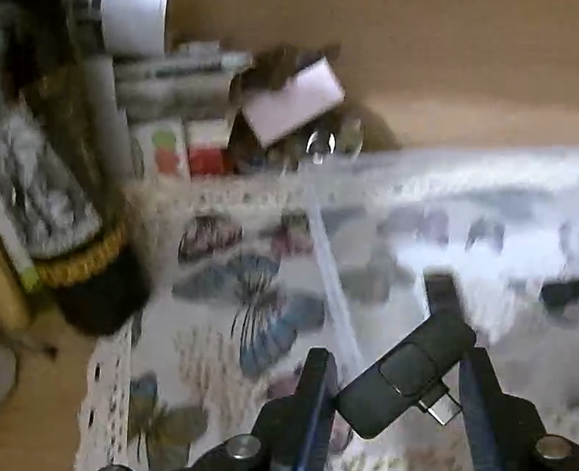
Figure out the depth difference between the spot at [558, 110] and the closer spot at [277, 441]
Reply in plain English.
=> 338 mm farther.
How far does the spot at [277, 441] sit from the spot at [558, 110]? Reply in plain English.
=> 486 mm or so.
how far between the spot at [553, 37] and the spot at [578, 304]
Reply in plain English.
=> Approximately 289 mm.
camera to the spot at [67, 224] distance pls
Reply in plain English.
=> 224 mm, roughly.
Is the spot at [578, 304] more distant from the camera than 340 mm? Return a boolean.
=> false
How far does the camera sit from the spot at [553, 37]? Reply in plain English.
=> Roughly 371 mm from the viewpoint.
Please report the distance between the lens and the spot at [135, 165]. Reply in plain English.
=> Depth: 288 mm.
